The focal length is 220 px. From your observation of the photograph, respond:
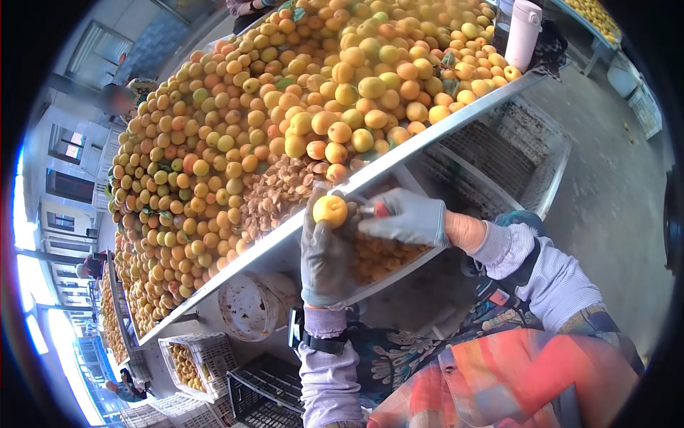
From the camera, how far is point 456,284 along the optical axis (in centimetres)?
68.8

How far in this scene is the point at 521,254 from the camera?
204 millimetres

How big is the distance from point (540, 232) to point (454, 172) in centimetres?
38.5

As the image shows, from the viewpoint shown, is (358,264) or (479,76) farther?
(358,264)

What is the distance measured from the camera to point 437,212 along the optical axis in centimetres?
23.6

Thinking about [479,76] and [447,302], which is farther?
[447,302]

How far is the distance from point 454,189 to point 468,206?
0.088 meters

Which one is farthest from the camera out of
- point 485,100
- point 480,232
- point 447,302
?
point 447,302

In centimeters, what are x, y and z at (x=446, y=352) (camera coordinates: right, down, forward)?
(15.2, 20.2, 26.9)

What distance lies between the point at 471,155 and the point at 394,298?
0.617 meters

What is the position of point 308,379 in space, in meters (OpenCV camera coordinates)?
(-0.064, 0.253, 0.279)

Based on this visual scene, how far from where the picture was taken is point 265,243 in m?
0.412

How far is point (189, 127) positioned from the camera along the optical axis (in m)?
0.407

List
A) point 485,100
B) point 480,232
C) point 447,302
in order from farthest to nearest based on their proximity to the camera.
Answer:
point 447,302 > point 485,100 > point 480,232

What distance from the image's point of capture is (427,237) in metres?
0.242

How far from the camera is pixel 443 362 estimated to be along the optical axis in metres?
0.245

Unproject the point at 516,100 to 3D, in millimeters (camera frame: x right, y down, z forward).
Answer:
(539, -384, 462)

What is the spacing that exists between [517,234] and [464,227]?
8.2 centimetres

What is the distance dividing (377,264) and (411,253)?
0.120 meters

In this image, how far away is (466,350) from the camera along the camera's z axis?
24.6 centimetres

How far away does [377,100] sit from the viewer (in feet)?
1.227

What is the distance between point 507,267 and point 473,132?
71.0cm
